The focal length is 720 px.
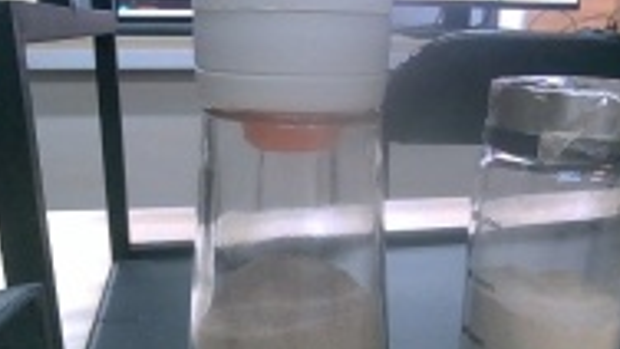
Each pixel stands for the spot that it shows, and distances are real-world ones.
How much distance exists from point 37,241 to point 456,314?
9.19 inches

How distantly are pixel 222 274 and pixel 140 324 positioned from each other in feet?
0.44

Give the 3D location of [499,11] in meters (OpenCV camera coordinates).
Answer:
(0.565, -0.479, 2.188)

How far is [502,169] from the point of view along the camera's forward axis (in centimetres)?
28.2

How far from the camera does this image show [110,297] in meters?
0.40

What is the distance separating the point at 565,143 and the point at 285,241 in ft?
0.36

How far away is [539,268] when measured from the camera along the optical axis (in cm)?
27.0

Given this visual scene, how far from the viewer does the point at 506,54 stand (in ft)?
3.92

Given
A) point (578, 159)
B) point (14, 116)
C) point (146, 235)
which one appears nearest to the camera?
point (14, 116)

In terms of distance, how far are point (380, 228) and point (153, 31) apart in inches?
67.45

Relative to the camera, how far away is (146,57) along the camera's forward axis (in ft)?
5.70

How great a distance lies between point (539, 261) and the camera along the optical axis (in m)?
0.27

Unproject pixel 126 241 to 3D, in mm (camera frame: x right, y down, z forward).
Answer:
(-118, 44, 465)

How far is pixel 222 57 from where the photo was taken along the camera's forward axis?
226 millimetres

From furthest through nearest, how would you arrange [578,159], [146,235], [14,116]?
[146,235] > [578,159] > [14,116]

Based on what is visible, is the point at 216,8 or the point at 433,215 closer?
the point at 216,8

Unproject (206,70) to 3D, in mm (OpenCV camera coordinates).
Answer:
(-33, -32, 235)

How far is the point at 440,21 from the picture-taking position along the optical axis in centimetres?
218.0

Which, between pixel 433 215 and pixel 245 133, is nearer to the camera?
pixel 245 133

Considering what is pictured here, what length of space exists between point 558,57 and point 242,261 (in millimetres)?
1072

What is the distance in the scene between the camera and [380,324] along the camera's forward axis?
267 mm

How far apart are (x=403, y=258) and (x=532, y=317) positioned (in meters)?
0.20

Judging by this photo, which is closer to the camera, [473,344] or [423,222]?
[473,344]
